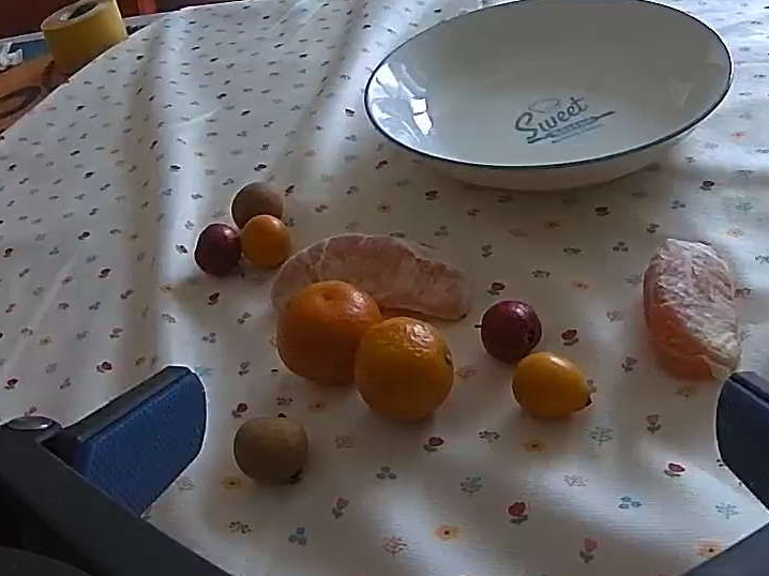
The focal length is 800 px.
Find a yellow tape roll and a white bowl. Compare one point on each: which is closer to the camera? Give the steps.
Yellow tape roll: at (84, 32), depth: about 69.2 cm
White bowl: at (549, 93), depth: about 48.8 cm
Comparison: 48.8 < 69.2
Answer: white bowl
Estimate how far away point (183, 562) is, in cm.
6.1
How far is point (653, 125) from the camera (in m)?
0.436
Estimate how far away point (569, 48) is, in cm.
51.0
